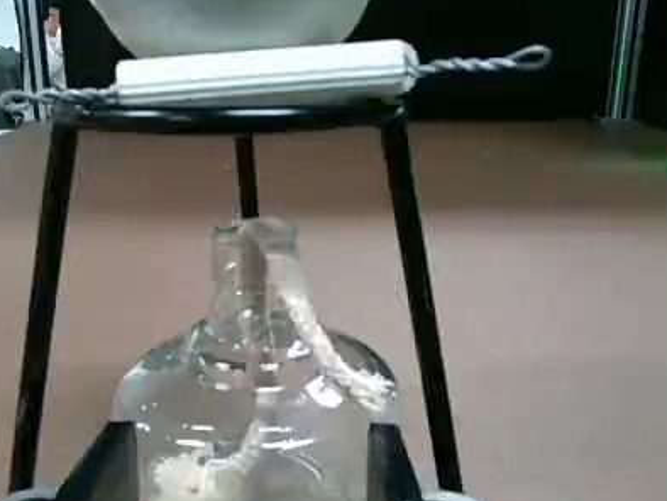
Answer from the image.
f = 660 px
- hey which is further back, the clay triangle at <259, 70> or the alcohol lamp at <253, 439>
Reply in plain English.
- That would be the alcohol lamp.
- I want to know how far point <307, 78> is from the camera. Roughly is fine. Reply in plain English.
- 5 inches.
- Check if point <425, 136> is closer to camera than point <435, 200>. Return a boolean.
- False
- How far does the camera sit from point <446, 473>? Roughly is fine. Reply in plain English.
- About 6 inches from the camera.
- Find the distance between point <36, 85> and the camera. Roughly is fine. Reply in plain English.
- I'd say 47 inches.
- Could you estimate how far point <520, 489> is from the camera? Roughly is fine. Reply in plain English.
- The camera is 9 inches from point <520, 489>.
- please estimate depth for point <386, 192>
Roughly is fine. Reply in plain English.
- Maybe 26 inches.
